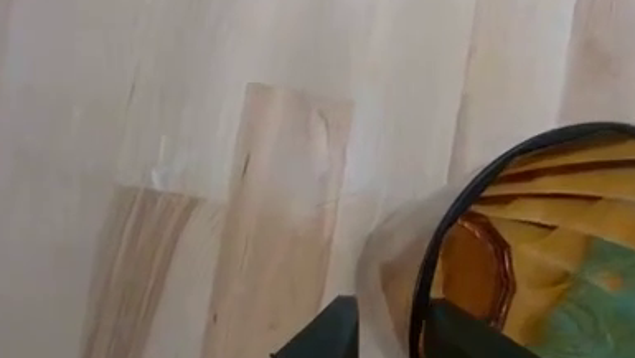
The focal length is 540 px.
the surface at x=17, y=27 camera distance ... 21.5 centimeters.
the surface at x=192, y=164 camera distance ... 22.0 centimeters.
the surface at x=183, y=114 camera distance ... 22.2 centimeters.
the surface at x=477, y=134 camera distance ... 24.4 centimeters.
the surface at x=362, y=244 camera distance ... 22.9 centimeters.
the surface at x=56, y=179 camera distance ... 21.1 centimeters.
